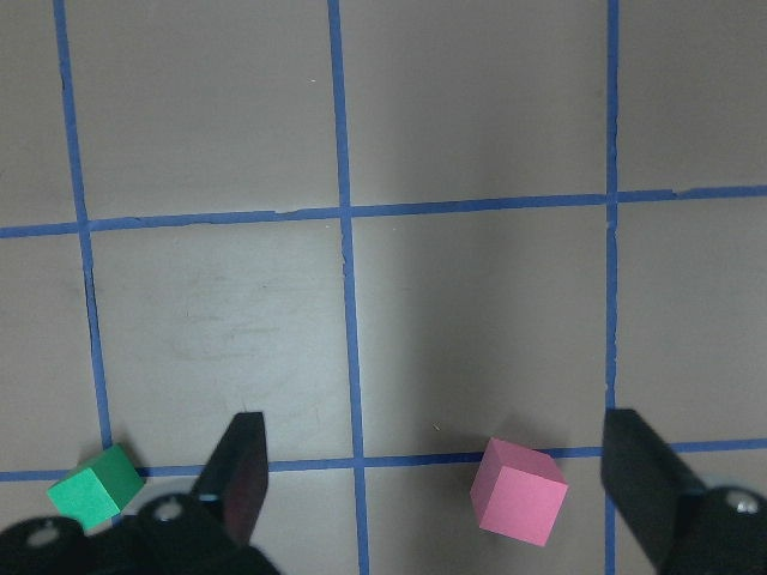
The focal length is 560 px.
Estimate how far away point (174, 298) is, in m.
0.512
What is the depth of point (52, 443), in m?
0.530
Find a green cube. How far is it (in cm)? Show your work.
Location: (97, 490)
Endpoints: (80, 465), (114, 515)
Size in the image = sqrt((114 - 80)**2 + (515 - 465)**2) = 60 px
Actual size ~ 5.4 cm
Distance = focal length * actual size / size in the image = 560 * 5.4 / 60 = 50.4 cm
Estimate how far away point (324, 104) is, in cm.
49.0
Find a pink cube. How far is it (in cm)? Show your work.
Location: (520, 488)
Endpoints: (475, 478), (560, 506)
Size in the image = sqrt((560 - 475)**2 + (506 - 478)**2) = 89 px
Actual size ~ 7.8 cm
Distance = focal length * actual size / size in the image = 560 * 7.8 / 89 = 49.1 cm
